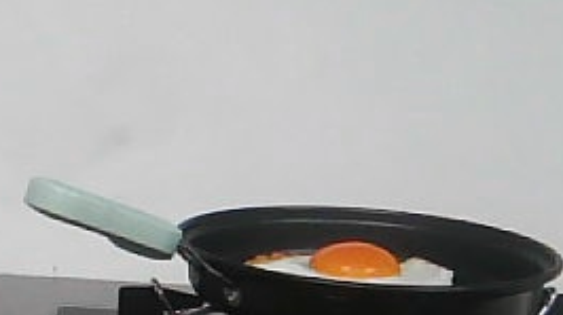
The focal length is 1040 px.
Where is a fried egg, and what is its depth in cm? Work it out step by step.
Location: (354, 263)
Edges: (261, 255), (445, 268)
Apparent span = √((445 - 261)² + (268 - 255)²) = 184 px
True span ≈ 8.5 cm
Distance = focal length × true span / apparent span = 1040 × 8.5 / 184 = 48.0 cm
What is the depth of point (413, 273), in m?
0.466
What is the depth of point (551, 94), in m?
0.717
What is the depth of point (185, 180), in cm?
73.4
